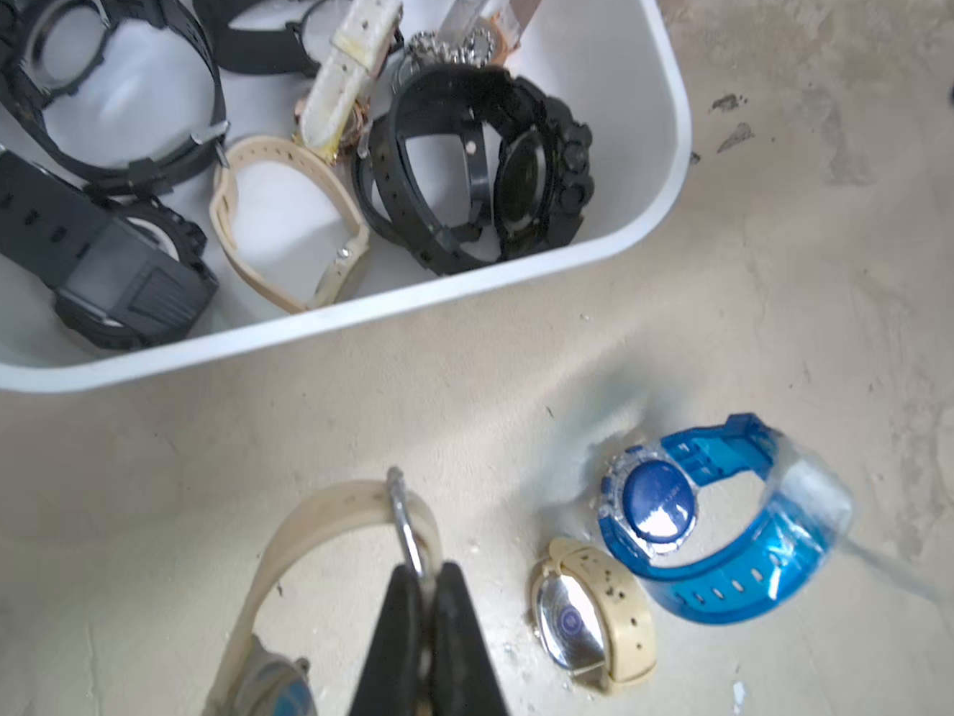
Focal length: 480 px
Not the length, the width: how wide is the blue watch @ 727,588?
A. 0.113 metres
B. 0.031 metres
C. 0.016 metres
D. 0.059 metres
D
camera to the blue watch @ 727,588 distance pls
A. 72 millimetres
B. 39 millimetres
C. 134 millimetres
C
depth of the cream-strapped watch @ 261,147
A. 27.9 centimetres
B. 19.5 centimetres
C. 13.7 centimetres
B
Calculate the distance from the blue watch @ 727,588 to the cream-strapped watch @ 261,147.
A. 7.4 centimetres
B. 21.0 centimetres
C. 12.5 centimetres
B
